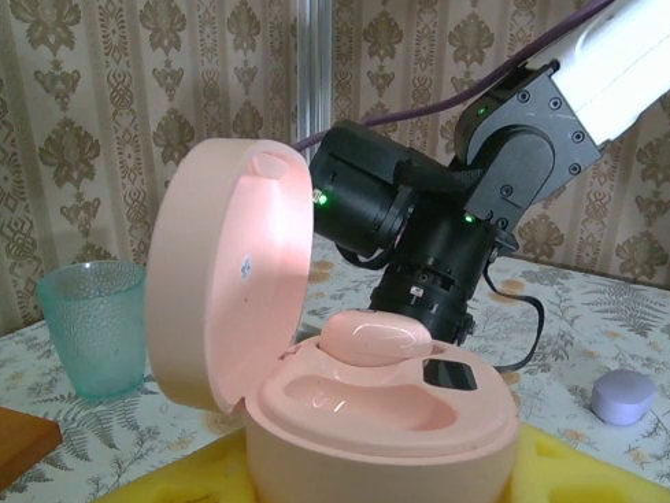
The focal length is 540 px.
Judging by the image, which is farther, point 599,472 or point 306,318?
point 306,318

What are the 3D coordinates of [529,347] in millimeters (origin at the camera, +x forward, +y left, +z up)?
(525, -197, -97)

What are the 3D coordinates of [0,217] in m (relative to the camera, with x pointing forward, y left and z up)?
(0.535, 0.320, 0.032)

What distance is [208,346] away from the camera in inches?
2.58

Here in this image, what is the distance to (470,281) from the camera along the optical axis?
12.47 inches

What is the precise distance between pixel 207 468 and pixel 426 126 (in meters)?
0.805

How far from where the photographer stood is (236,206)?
0.085 metres

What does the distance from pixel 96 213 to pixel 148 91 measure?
15.6 centimetres

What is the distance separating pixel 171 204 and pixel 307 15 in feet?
2.844

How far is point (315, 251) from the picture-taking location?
767 mm

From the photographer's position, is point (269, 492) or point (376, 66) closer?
point (269, 492)

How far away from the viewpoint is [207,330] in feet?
0.210

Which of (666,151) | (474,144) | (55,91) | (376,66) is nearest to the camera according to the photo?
(474,144)

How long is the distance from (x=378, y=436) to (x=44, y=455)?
1.323 ft

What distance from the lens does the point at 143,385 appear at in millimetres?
464

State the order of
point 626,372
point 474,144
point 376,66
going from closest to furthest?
point 474,144 < point 626,372 < point 376,66

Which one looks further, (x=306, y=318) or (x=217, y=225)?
(x=306, y=318)

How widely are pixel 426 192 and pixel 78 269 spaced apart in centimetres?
30.5

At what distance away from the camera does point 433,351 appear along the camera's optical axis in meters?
0.091

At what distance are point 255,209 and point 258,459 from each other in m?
0.041

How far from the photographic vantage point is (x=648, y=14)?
260 millimetres

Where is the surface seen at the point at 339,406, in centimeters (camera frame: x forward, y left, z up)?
(7.3, -0.1, -2.1)

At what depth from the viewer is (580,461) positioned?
70mm
